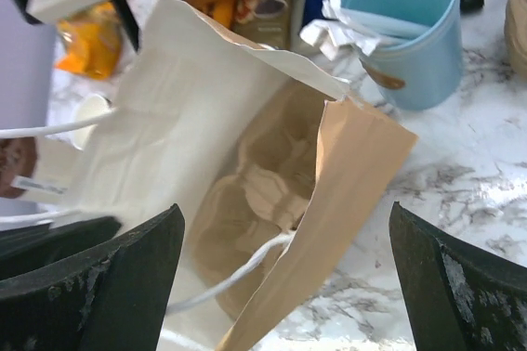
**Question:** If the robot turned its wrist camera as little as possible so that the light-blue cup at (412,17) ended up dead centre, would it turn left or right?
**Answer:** right

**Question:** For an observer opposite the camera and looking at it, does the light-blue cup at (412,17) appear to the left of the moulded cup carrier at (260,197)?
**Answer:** yes

